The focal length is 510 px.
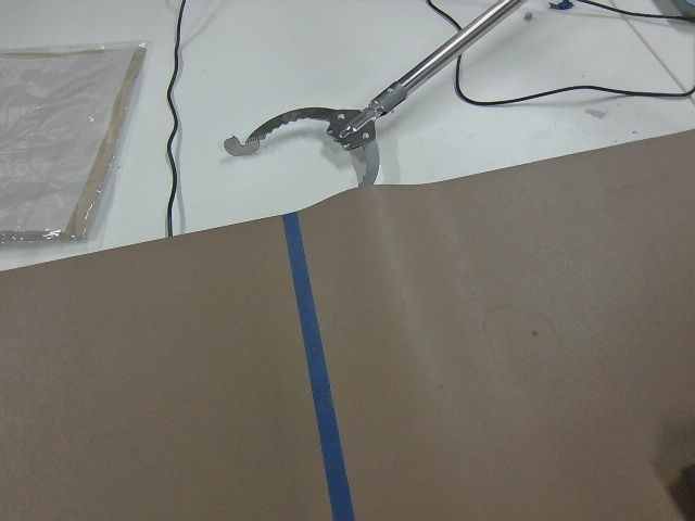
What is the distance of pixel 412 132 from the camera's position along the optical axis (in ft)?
1.66

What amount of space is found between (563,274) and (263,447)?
0.638 ft

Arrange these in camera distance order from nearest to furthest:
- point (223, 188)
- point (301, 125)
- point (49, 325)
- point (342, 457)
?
1. point (342, 457)
2. point (49, 325)
3. point (223, 188)
4. point (301, 125)

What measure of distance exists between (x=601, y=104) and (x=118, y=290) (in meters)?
0.47

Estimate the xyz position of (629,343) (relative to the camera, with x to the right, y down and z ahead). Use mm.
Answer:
(152, 43, 272)

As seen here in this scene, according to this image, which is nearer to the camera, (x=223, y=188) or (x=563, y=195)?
(x=563, y=195)

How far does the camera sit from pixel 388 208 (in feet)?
1.06

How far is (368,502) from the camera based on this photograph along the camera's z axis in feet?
0.79

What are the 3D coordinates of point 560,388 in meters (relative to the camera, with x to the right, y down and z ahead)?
(0.111, 0.065, 0.263)

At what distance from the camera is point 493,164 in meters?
0.48

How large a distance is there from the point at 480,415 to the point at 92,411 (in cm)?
20.7

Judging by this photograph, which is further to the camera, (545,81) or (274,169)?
(545,81)

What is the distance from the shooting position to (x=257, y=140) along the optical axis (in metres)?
0.50

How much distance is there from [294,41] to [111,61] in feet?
0.70

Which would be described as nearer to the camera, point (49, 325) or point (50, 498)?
point (50, 498)

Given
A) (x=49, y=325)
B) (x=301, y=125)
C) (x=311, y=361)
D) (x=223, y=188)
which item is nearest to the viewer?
(x=311, y=361)

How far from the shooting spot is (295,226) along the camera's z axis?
1.068 feet

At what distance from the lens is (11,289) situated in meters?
0.32

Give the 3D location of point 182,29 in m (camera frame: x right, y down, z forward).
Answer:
(-0.203, -0.287, 0.619)

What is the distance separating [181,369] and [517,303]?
193mm

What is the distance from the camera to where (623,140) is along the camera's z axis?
0.48m

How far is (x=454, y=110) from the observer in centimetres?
51.8

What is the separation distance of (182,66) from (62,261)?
1.124 feet
